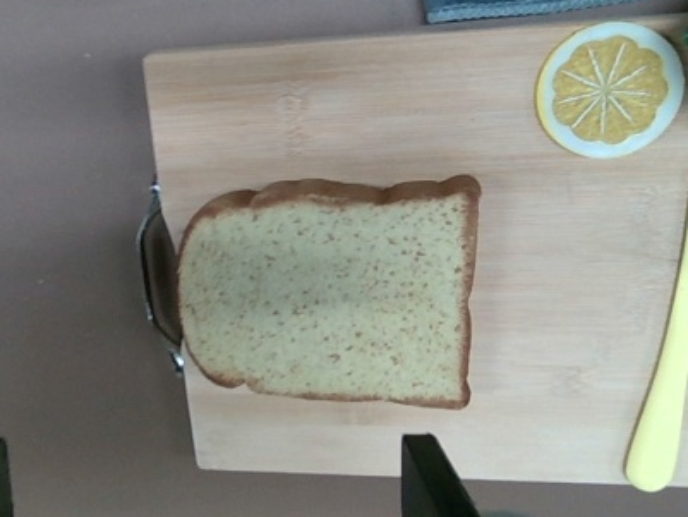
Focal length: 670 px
- Relative to my fingertips, how far to the side is the lemon slice near [611, 85]? (Unit: cm)
- Best guess: 16.5 centimeters to the right.
- Vertically, in the tool's frame, how far is it from the tool tip's line to the wooden cutting board near [580, 234]? (Unit: cm)
- It's 2.9 centimeters up.
- How far does the arm still need to advance before the fingertips are even with the lemon slice near [611, 85]? (Unit: cm)
- The lemon slice near [611, 85]: 12.6 centimeters.
- so is the wooden cutting board near [580, 234] left of the tool tip or what
- no
- Tell me how far into the scene the wooden cutting board near [580, 234] sits, measured from the camera. (Unit: cm)
- I'd estimate 30.5 centimeters.
- From the wrist camera's point of view, how high or low is the lemon slice near [611, 85] relative to the gripper's aim? (Unit: cm)
- That's 9.6 centimeters up, gripper frame.
